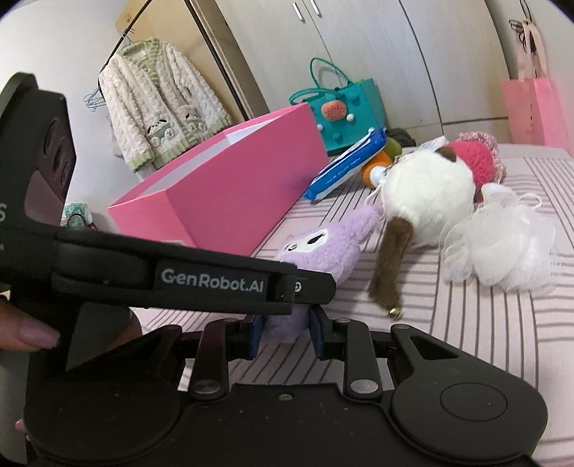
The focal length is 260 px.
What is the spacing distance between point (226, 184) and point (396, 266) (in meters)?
0.180

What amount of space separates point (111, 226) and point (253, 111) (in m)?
1.099

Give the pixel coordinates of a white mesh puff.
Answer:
(502, 244)

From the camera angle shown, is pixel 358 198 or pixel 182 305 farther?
pixel 358 198

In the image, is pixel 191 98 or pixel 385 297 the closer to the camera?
pixel 385 297

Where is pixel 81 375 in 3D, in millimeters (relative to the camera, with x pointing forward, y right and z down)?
(50, -54, 33)

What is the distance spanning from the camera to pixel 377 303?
171 millimetres

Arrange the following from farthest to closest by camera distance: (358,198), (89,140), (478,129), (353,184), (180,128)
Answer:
1. (89,140)
2. (180,128)
3. (478,129)
4. (353,184)
5. (358,198)

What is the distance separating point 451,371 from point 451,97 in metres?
1.101

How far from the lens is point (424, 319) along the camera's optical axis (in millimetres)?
147

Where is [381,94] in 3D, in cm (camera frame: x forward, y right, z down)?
(86.9, 37.9, -60.9)

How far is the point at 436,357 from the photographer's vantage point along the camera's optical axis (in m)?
0.070

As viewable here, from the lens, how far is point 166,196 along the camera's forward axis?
211mm

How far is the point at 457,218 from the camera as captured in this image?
166mm

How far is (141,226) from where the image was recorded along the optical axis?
0.281 m

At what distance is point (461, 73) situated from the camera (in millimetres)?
668

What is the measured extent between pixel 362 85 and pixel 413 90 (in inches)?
10.36

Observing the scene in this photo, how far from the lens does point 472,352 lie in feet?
0.375
